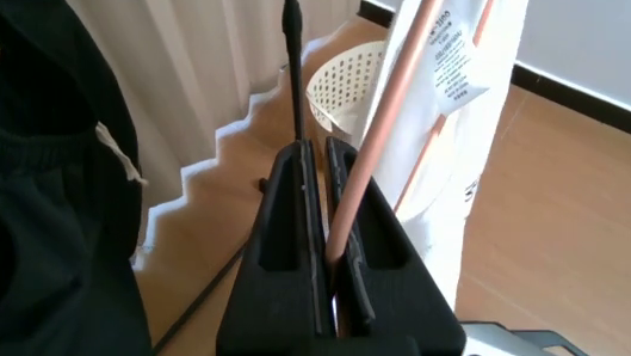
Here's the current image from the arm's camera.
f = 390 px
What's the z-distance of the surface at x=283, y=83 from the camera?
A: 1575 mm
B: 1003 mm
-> A
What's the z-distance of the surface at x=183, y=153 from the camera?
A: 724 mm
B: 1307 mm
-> B
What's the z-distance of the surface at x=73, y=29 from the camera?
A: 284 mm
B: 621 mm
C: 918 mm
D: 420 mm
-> D
